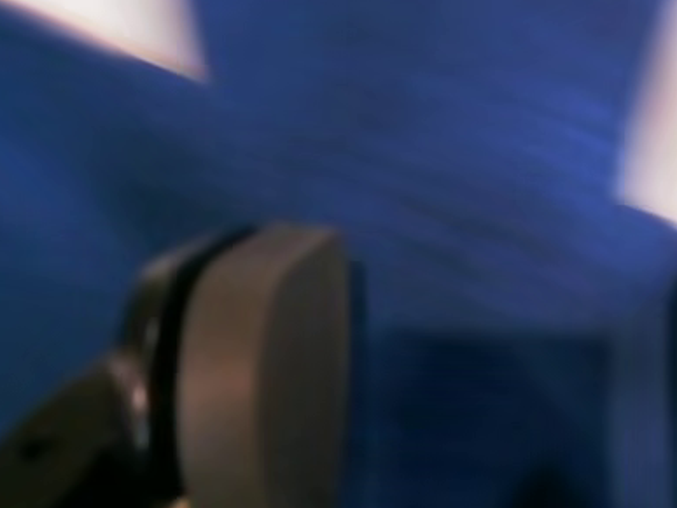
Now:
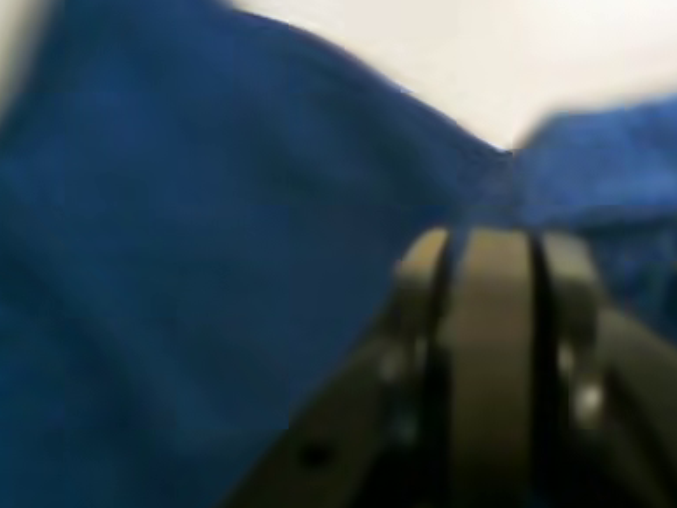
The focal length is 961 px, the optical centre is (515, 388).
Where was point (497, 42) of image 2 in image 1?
out of view
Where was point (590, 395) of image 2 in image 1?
on the gripper
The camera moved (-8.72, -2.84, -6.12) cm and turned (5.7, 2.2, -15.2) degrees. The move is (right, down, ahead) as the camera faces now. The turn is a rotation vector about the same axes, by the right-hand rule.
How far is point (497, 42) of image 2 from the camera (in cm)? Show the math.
Same point in image 1: out of view, so can't triangulate
Depth by eye ~ 24.6 cm
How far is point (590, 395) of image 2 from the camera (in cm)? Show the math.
Same point in image 1: it moves with the camera, so can't triangulate
Depth by eye ~ 9.3 cm
